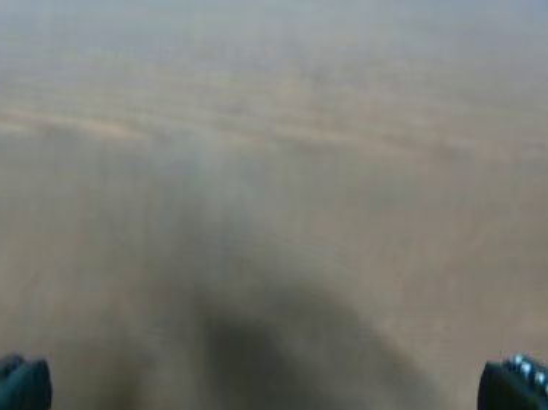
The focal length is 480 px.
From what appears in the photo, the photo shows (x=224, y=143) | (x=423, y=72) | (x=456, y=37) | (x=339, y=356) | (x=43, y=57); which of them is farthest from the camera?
(x=456, y=37)

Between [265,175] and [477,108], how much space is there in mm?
156

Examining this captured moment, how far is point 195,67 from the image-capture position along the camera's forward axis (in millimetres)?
312

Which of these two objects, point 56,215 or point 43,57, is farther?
point 43,57

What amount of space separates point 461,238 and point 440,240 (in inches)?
0.44

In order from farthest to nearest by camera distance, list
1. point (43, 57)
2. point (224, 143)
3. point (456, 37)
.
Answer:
point (456, 37) > point (43, 57) > point (224, 143)

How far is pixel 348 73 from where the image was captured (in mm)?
323

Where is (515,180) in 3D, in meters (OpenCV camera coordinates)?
(0.136, -0.014, 0.270)

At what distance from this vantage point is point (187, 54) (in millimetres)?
320

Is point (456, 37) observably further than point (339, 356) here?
Yes

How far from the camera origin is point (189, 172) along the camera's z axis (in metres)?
0.250

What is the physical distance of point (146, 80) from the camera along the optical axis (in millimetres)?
298

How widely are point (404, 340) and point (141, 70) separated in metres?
0.226

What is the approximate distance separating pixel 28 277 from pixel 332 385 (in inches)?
5.34

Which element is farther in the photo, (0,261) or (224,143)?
(224,143)

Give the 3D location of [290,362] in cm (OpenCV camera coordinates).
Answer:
(0.6, 6.3, 18.8)

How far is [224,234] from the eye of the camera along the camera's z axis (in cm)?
22.6

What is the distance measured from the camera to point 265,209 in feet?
0.783

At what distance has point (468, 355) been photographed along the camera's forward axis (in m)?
0.198

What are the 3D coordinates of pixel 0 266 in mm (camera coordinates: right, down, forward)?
(-119, 27, 204)

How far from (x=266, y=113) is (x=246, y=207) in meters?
0.076

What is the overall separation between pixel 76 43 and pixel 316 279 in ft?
0.762

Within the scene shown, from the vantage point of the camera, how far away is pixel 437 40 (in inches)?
14.32
